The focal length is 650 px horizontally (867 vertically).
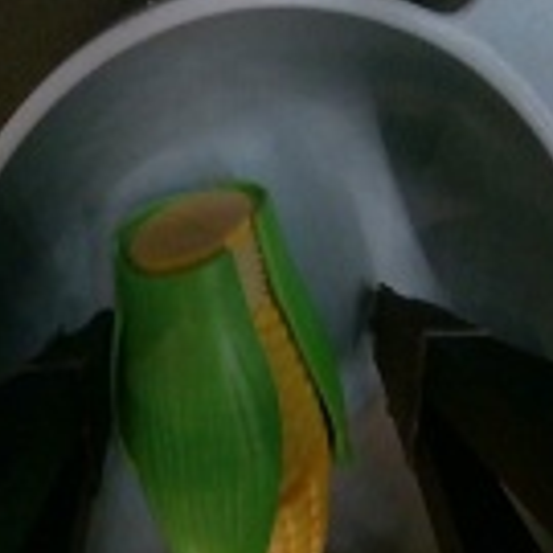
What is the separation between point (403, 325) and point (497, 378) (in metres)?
0.029

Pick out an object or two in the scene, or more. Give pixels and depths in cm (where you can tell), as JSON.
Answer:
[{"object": "corn", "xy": [235, 456], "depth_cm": 11.4}, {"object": "grey-blue bowl", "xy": [34, 194]}]

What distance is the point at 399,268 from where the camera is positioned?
0.479 feet

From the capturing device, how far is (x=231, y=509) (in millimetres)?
115

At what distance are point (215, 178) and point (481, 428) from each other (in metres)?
0.068

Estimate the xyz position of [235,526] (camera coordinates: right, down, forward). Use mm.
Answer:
(-7, 33, 115)

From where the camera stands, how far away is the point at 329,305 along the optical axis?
0.500 ft

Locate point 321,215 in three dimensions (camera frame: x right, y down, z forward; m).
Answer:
(0.010, -0.010, 0.146)

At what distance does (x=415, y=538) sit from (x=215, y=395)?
0.059 meters

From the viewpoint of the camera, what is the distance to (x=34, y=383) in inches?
4.14

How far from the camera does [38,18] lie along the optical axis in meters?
0.136

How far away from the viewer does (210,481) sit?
11.4 centimetres

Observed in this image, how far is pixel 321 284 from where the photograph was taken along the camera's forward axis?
5.93 inches

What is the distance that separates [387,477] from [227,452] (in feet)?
0.175

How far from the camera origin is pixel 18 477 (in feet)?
0.275
